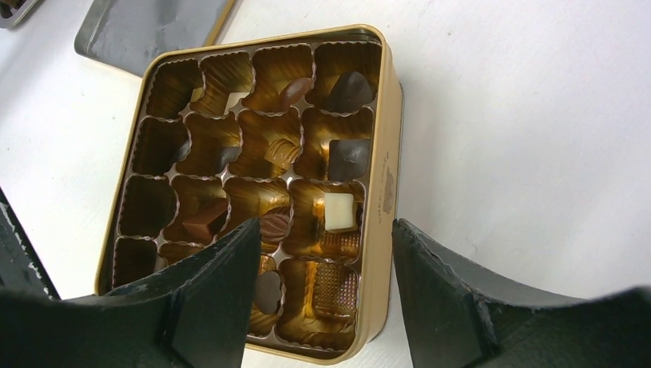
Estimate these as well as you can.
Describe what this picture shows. Two dark gripper fingers reach toward an open gold-coloured tin of assorted chocolates in a divided tray, on a white surface with a grey metal lid or tray nearby.
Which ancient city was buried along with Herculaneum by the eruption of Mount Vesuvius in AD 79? Pompeii
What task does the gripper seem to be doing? It seems to be grasping or moving the tin by its side wall, with one finger on each side of it.
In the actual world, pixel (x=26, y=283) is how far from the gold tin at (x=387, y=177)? approx. 36.7 centimetres
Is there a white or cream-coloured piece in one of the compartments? Yes, a cream-coloured square piece sits in one of the compartments.
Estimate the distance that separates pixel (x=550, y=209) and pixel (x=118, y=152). approx. 35.5 centimetres
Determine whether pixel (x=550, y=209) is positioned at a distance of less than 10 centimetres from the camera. no
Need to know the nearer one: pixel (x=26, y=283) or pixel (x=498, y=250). pixel (x=498, y=250)
